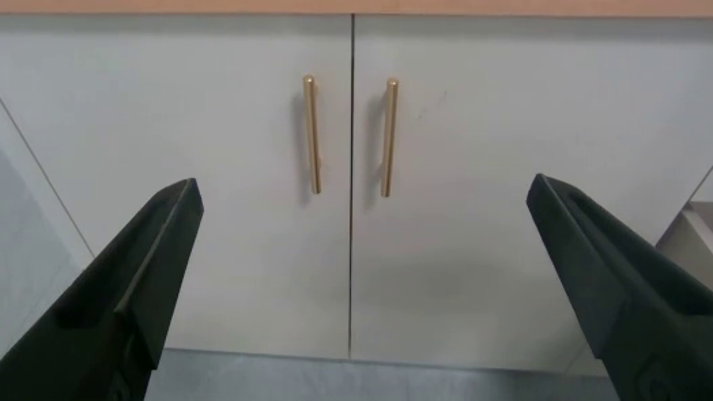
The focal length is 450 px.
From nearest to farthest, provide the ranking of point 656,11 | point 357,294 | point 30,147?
1. point 656,11
2. point 30,147
3. point 357,294

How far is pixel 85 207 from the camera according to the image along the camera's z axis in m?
0.502

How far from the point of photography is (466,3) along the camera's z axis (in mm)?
331

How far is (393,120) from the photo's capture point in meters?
0.383

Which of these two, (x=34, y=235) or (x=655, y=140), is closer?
(x=655, y=140)

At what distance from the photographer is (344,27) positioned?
35.4 centimetres

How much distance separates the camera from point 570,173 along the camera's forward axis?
443 mm

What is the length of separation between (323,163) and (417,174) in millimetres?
94

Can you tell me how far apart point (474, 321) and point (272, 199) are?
0.340 meters

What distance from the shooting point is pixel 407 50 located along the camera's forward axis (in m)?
0.365

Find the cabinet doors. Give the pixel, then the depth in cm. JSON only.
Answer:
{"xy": [173, 123], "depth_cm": 41.9}

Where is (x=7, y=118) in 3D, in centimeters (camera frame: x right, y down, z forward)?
(-36.1, -8.5, 44.2)

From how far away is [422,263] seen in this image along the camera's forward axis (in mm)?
535

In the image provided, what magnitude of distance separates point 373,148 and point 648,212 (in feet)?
0.975

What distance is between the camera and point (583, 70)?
0.372 metres

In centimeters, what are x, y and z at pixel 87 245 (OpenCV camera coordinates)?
(-36.1, 6.0, 57.8)

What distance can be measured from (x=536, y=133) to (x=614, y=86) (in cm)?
6.9

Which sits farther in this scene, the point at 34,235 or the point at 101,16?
the point at 34,235
